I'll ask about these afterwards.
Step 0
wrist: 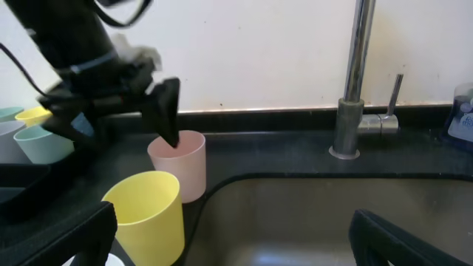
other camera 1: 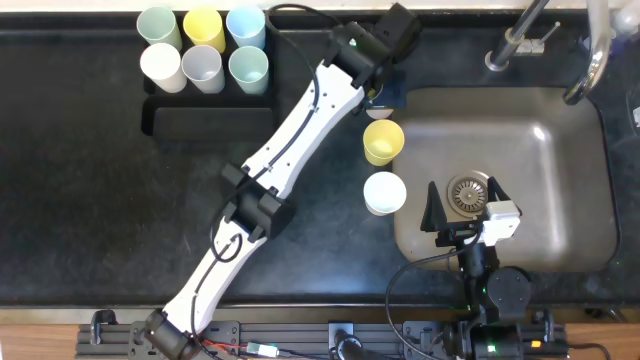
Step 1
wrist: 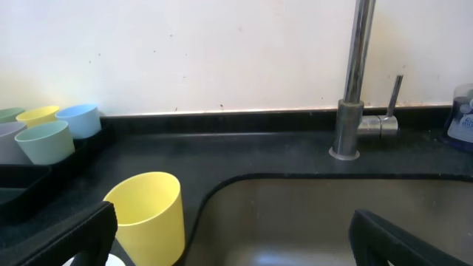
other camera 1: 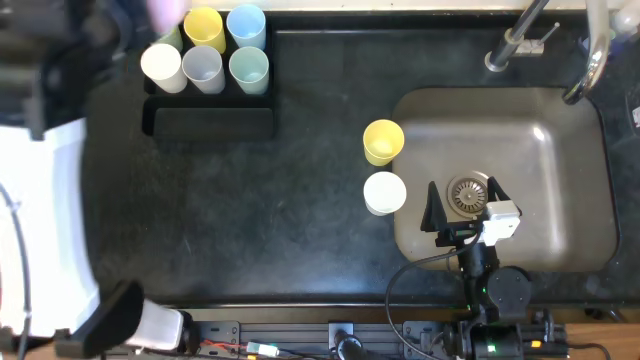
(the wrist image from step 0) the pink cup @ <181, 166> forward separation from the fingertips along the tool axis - 16.8 centimeters
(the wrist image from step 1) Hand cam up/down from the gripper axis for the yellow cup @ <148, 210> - down
